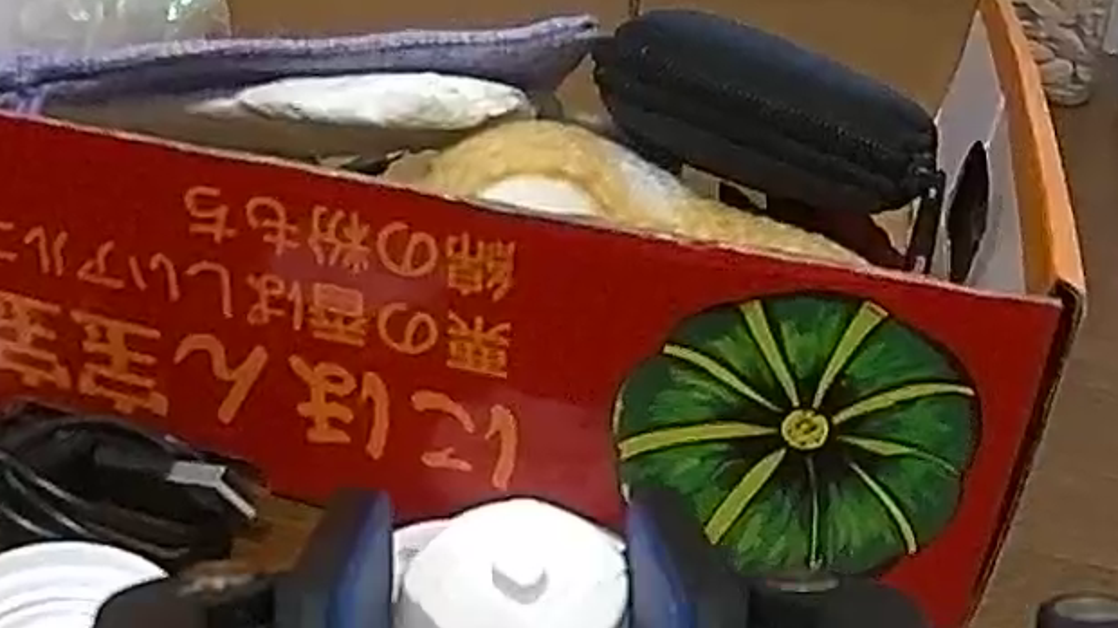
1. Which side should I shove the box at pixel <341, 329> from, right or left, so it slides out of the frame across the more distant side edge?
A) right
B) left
B)
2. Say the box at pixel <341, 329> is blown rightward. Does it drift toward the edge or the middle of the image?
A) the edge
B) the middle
B)
